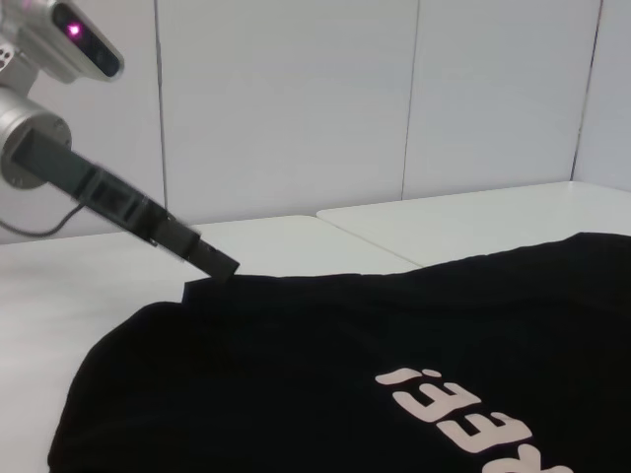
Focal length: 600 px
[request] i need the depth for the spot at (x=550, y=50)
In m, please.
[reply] 1.056 metres
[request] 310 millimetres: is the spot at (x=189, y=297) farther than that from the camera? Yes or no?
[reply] yes
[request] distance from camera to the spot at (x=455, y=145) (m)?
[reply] 1.017 metres
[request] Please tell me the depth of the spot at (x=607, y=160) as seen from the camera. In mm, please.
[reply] 1120 millimetres
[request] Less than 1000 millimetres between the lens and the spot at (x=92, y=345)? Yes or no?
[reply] yes
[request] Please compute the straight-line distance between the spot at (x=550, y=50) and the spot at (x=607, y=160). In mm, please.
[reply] 234 millimetres
